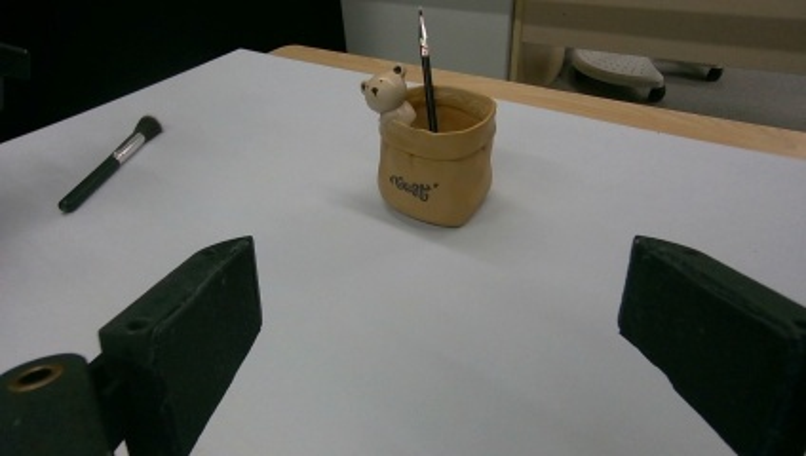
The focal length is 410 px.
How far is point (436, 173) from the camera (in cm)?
26.6
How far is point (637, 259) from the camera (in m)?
0.089
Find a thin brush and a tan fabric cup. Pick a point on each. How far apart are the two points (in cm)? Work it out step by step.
Thin brush: pixel (149, 128), depth ≈ 44.1 cm
Tan fabric cup: pixel (434, 170), depth ≈ 26.5 cm
Offset across the image ≈ 30.1 cm
Depth offset = 44.1 − 26.5 = 17.6 cm
Total distance = √(offset across the image² + depth offset²) = √(30.1² + 17.6²) = 34.9 cm
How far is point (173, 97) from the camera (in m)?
0.530
